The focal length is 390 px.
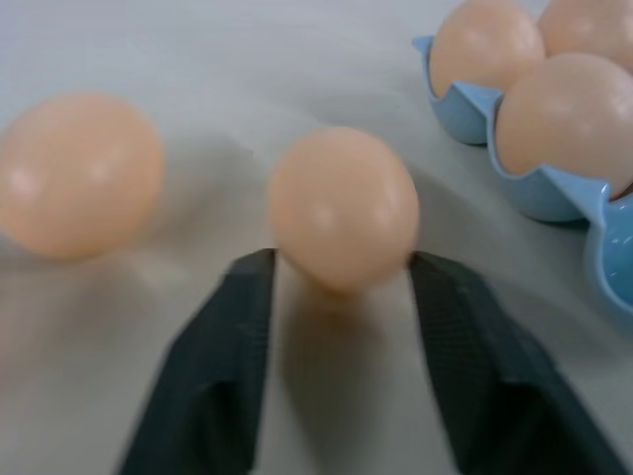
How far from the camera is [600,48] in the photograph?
13.8 cm

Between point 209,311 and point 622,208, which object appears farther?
point 622,208

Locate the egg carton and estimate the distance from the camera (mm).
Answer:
(555, 188), 113 mm

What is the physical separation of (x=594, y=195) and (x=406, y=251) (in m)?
0.056

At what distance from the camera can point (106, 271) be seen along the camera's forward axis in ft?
0.388

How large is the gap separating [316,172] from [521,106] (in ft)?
0.241

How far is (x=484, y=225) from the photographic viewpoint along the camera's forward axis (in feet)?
0.432

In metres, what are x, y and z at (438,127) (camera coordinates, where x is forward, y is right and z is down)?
(0.166, 0.052, -0.048)

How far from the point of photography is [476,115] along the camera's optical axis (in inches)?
5.56

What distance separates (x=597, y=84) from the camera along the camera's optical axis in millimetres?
110

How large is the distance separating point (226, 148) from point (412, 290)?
9.1 centimetres

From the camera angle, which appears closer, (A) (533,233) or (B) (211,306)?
(B) (211,306)

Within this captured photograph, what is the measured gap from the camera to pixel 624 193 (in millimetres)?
117

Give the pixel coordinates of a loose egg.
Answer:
(342, 207)

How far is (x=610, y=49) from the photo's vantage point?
0.138 metres

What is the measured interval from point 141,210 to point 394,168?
0.235 feet

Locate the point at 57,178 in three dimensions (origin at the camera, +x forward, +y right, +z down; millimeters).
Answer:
(94, -63, -15)

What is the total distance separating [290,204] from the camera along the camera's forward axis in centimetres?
9.7

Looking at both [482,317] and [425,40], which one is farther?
[425,40]
